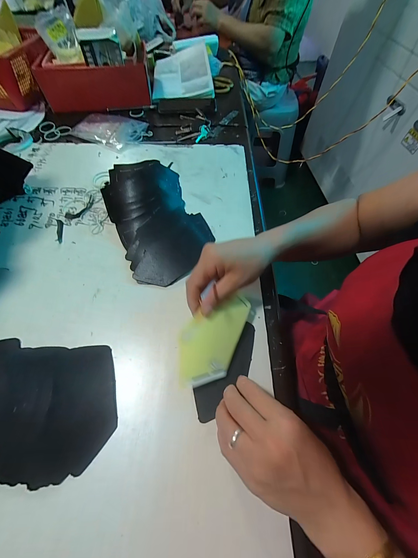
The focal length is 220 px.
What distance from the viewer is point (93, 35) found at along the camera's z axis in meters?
0.534

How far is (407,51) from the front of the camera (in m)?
0.810

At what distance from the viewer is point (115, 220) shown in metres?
0.413

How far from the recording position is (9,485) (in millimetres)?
232

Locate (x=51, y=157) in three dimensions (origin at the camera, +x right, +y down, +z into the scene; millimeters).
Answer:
(-368, -283, 522)

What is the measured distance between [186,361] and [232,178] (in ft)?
1.300

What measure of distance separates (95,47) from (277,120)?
1055mm

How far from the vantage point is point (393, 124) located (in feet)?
2.948

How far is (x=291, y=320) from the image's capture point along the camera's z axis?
45.1 centimetres

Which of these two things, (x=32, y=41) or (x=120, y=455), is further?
(x=32, y=41)

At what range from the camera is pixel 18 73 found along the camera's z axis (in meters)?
0.585

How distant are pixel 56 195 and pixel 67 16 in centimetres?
53.1

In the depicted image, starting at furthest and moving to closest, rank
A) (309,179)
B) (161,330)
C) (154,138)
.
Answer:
(309,179)
(154,138)
(161,330)

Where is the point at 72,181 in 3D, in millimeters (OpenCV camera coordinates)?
(-293, -208, 479)

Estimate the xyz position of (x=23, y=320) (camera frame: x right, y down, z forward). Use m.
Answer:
(-0.268, 0.060, 0.324)

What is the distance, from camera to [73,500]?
227 millimetres

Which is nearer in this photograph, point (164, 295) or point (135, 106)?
point (164, 295)

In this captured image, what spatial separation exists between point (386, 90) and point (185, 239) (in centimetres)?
147.0

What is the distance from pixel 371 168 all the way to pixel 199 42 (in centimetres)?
85.1

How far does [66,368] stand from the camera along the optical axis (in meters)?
0.279

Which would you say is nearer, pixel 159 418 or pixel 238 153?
pixel 159 418

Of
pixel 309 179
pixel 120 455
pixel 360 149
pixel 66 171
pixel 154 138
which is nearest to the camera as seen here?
pixel 120 455

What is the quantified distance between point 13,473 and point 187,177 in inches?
20.49
